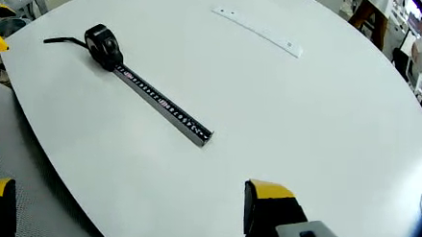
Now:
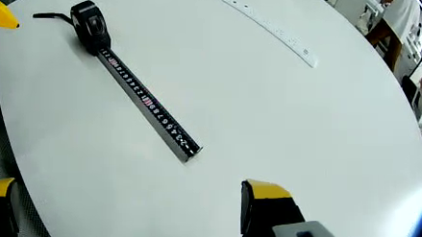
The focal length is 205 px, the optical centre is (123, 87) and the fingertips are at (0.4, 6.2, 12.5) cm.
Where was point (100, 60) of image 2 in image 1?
[116, 75]
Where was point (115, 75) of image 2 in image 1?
[132, 85]
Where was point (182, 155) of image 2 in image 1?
[198, 140]
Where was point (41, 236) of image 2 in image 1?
[89, 233]
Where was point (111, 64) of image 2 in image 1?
[127, 77]
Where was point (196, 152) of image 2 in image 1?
[209, 136]
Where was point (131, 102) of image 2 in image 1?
[149, 105]
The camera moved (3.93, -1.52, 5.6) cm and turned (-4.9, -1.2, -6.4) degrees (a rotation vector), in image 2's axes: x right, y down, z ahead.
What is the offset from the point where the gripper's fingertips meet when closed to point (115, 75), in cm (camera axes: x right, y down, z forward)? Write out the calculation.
Match in image 1: (132, 85)
Lens distortion: small
Corrected for the turn = (132, 85) rotated by (4.9, 1.2, 6.4) degrees = (137, 69)
Shift in x = 137 - 115 = 22 px
Pixels from centre = 137 - 123 = 14 px
Depth = (focal length * move right - pixels from centre * move ahead) / shift = (205 * 3.93 - 14 * 5.6) / 22 = (805.65 - 78.4) / 22 = 727.25 / 22 = 33.1 cm
Right of the camera = (x - centre x) * depth / focal length = (115 - 123) * 33.1 / 205 = -1.3 cm
Down from the camera = (y - centre y) * depth / focal length = (75 - 87) * 33.1 / 205 = -1.9 cm
Offset = (right, down, depth) - fingertips = (-1.3, -1.9, 33.1) - (0.4, 6.2, 12.5) = (-1.7, -8.1, 20.6) cm
Between the fingers? no
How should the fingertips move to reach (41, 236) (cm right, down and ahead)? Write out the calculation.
Match in image 1: (89, 233)
Lens distortion: too large to triangulate
Depth ~ 20.5 cm
Right of the camera ~ -11.0 cm
Down from the camera ~ 20.1 cm
Offset = (right, down, depth) - fingertips = (-11.0, 20.1, 20.5) - (0.4, 6.2, 12.5) = (-11.4, 13.9, 8.0) cm
Between the fingers? no
